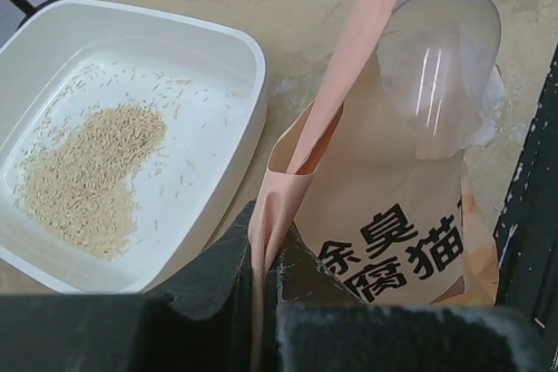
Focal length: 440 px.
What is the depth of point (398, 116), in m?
0.153
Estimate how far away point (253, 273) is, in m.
0.089
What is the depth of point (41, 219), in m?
0.475
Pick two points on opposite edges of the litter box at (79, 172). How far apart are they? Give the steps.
Actual size ≈ 27.5 cm
Endpoints: (18, 269), (180, 17)
Apparent size = sqrt((180 - 18)^2 + (269 - 17)^2) = 300 px
